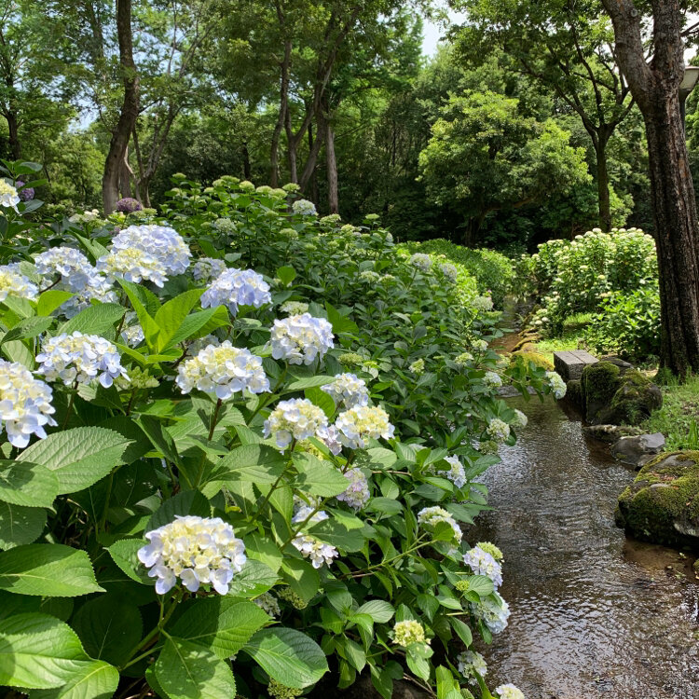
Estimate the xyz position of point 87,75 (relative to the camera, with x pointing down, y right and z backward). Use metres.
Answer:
(-4.80, -4.61, -9.38)

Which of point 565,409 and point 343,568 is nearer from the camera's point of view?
point 343,568

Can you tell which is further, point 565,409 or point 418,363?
point 565,409

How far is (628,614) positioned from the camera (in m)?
2.69

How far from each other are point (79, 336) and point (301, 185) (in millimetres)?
14119

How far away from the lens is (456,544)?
1864 mm

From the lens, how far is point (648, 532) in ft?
10.9

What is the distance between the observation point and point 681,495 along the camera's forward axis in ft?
10.8

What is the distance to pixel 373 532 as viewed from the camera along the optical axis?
1.48 m

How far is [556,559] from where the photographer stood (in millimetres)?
3186

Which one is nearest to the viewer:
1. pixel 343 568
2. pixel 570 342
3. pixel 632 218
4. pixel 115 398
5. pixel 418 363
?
pixel 115 398

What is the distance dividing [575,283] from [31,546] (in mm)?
9086

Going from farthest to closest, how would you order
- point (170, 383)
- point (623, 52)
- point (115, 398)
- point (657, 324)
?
point (657, 324) → point (623, 52) → point (170, 383) → point (115, 398)

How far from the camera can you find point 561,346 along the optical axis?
309 inches

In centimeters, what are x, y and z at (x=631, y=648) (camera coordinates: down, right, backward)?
(138, 130, -247)

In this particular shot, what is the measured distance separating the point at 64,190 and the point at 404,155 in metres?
18.0

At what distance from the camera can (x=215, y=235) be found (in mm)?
3037

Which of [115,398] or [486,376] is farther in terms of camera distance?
[486,376]

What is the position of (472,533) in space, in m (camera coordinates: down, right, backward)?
(1.18, 0.79, -3.43)

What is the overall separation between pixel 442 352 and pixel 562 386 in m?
0.69

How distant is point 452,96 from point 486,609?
1932cm

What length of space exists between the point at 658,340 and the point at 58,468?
274 inches

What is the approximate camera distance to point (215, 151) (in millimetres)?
24719
